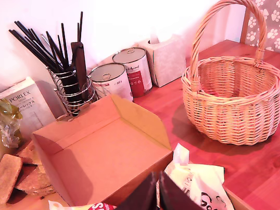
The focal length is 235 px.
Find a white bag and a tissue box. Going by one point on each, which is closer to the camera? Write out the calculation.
White bag: pixel (203, 190), depth ≈ 34.6 cm
Tissue box: pixel (169, 58), depth ≈ 70.3 cm
Depths: 34.6 < 70.3
Answer: white bag
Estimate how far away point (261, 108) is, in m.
0.418
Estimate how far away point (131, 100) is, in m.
0.672
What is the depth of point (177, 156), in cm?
38.1
